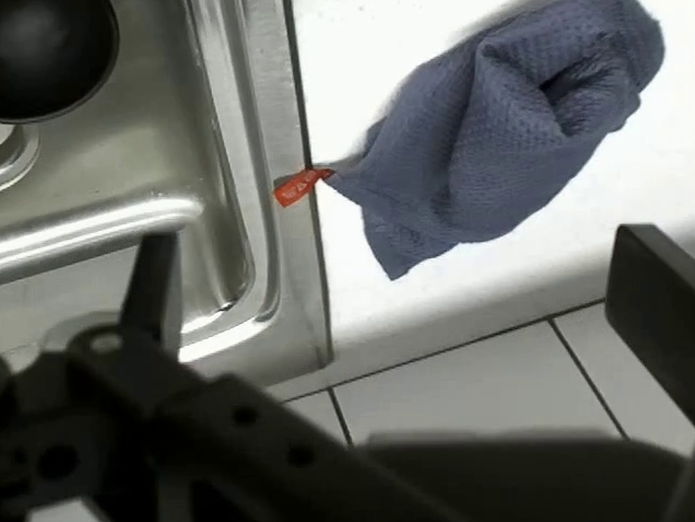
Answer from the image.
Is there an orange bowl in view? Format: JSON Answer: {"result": false}
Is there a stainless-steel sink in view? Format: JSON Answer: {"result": true}
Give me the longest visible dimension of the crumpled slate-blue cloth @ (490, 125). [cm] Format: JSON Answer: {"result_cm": 21.4}
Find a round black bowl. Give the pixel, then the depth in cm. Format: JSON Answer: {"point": [10, 32], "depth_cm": 48.5}
